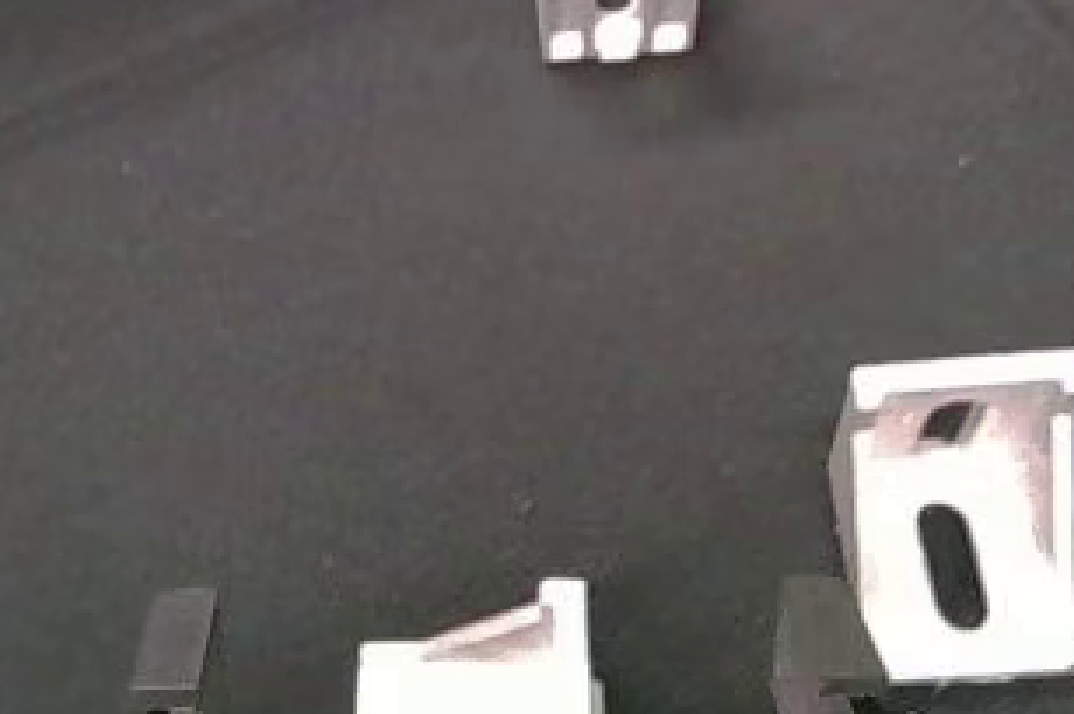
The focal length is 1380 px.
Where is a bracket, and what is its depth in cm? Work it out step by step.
Location: (953, 449)
Endpoints: (956, 357), (964, 679)
Size in the image = sqrt((964 - 956)^2 + (679 - 357)^2) = 322 px
Physical size: about 5.4 cm
Depth = focal length * physical size / size in the image = 1380 * 5.4 / 322 = 23.1 cm
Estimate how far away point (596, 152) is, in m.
0.30
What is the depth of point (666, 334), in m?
0.27
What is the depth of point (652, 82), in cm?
30.4
